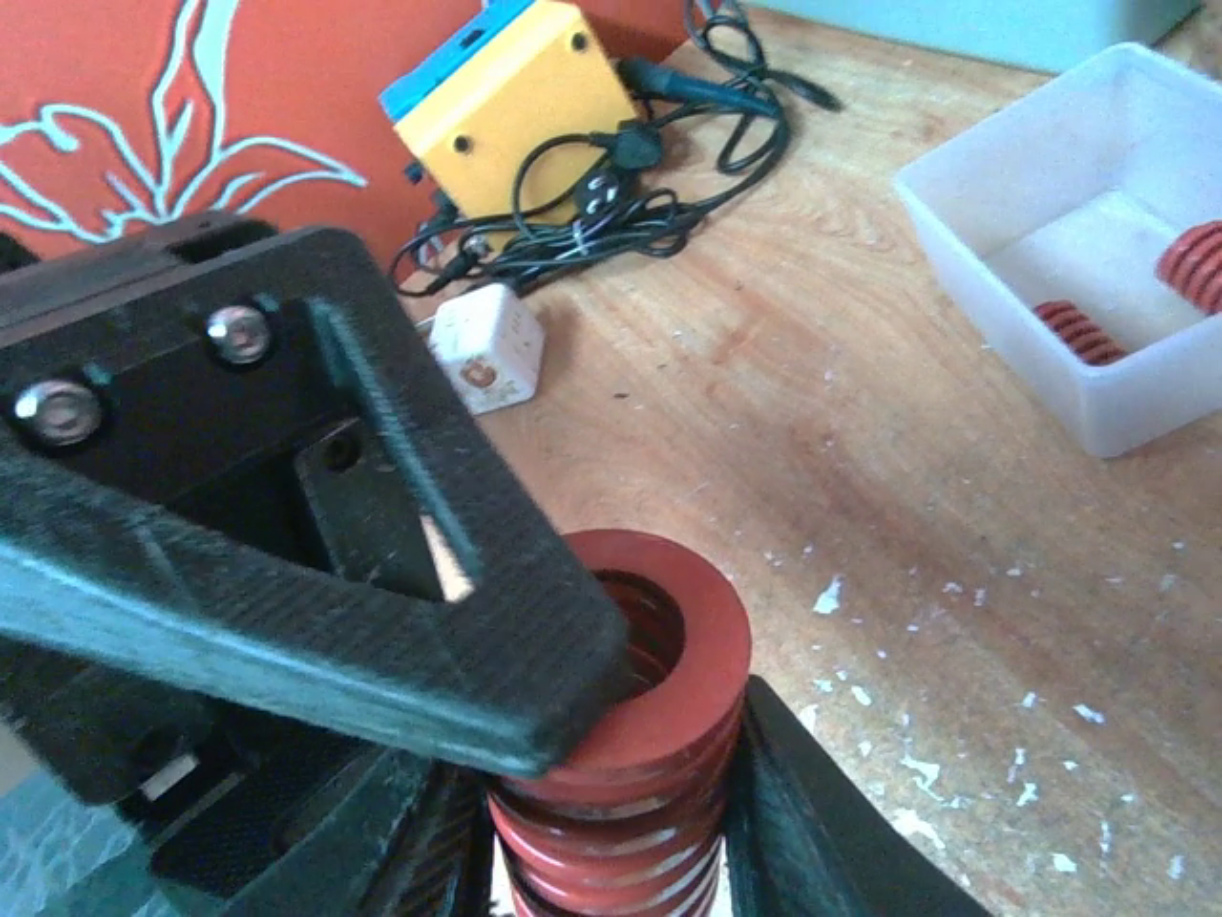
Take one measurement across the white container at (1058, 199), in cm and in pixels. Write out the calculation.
Real span: about 15.4 cm
Opposite edges: (1030, 94), (1207, 411)
Apparent span = sqrt((1207 - 1030)^2 + (411 - 94)^2) = 363 px
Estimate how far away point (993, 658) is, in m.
0.277
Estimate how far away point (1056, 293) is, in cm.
34.4
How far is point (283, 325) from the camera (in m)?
0.093
